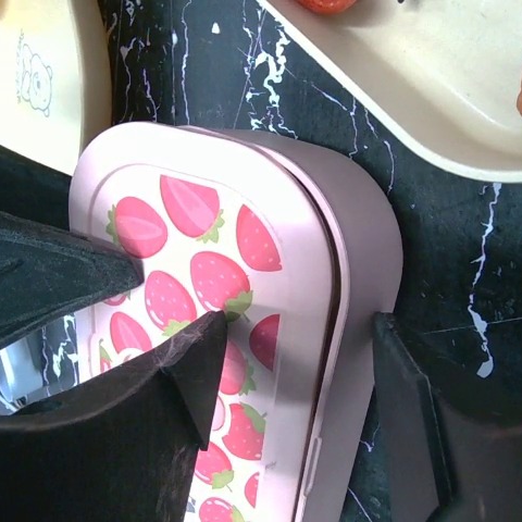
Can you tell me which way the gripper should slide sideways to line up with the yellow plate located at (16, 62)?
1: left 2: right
1: left
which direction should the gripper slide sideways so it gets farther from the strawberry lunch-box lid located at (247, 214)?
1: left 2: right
2: right
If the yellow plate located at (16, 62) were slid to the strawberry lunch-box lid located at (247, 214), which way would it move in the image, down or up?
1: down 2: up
1: down
